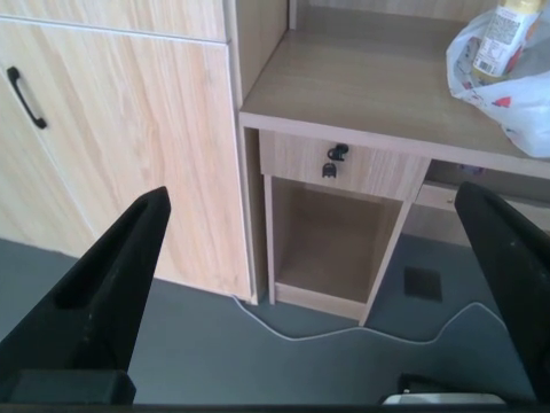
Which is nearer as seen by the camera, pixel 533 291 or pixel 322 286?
pixel 533 291

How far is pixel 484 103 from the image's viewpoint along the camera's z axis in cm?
56.2

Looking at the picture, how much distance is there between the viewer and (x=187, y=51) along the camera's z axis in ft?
1.775

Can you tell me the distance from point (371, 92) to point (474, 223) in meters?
0.557

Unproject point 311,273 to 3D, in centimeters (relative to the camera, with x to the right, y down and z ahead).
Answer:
(9.6, 18.2, 102.1)

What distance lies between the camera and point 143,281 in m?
0.109

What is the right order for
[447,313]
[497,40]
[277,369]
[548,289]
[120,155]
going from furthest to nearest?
[447,313]
[277,369]
[120,155]
[497,40]
[548,289]

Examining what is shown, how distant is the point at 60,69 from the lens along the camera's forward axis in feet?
2.019

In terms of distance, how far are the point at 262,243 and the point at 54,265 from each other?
0.693 metres

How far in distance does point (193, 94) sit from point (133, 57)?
100mm

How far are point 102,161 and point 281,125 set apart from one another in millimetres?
388

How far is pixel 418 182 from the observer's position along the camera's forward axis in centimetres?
62.1

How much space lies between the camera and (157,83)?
59.1 centimetres

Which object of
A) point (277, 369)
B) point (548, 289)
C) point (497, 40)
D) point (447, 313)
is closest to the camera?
point (548, 289)

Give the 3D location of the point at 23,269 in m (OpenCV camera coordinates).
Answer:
(-0.762, 0.190, 1.143)

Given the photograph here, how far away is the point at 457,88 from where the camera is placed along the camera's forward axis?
1.982 ft

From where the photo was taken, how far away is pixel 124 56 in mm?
571

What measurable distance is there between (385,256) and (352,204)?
0.373m

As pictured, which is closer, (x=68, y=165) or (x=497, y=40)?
(x=497, y=40)

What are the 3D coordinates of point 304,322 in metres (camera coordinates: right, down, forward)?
(0.080, 0.324, 1.049)

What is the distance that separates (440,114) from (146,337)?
89.7 cm

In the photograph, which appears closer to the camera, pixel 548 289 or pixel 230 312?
pixel 548 289

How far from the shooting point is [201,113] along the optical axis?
0.612m
